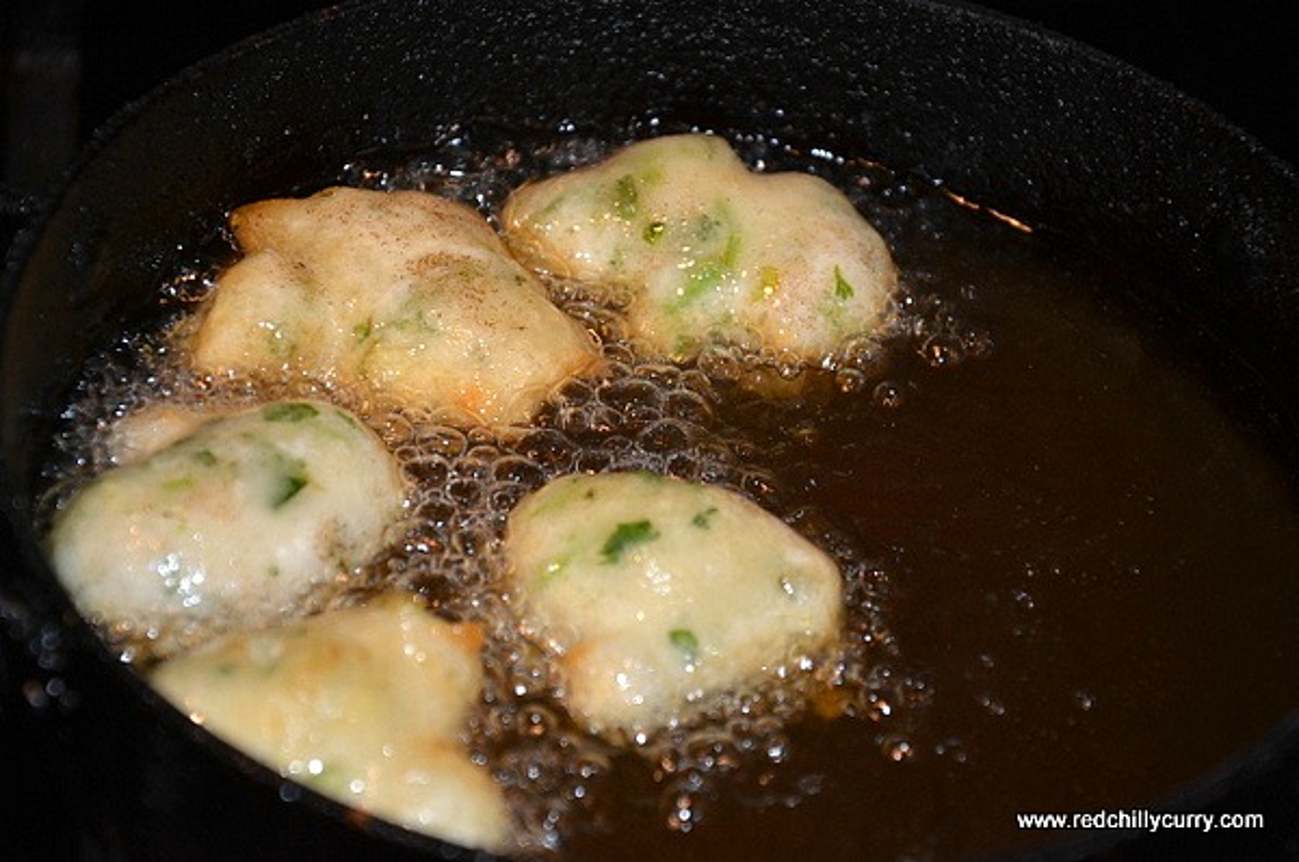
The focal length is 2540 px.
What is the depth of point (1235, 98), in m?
0.513
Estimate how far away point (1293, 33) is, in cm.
50.6
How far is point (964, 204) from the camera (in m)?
0.469
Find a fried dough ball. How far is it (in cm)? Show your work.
Position in the image: (390, 306)
Opposite edges: (226, 271), (594, 349)
Size in pixels = sqrt((594 - 226)^2 + (349 - 271)^2) = 376 px
Actual size: about 6.0 cm
Depth = focal length * actual size / size in pixels = 2540 * 6.0 / 376 = 40.5 cm
